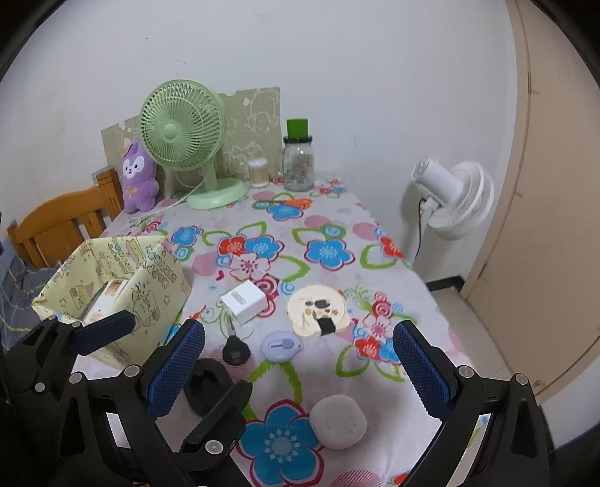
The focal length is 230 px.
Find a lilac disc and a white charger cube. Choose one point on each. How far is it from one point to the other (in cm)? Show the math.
Lilac disc: at (281, 346), depth ≈ 23.4 cm
White charger cube: at (245, 302), depth ≈ 26.6 cm
Offset across the image ≈ 6.1 cm
Depth offset = 26.6 - 23.4 = 3.2 cm
Distance = √(offset across the image² + depth offset²) = √(6.1² + 3.2²) = 6.9 cm
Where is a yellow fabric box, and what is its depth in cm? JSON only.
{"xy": [111, 274], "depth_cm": 29.4}
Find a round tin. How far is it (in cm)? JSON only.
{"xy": [316, 310], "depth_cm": 27.3}
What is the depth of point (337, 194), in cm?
56.4
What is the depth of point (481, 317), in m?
1.00
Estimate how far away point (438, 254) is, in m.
1.03
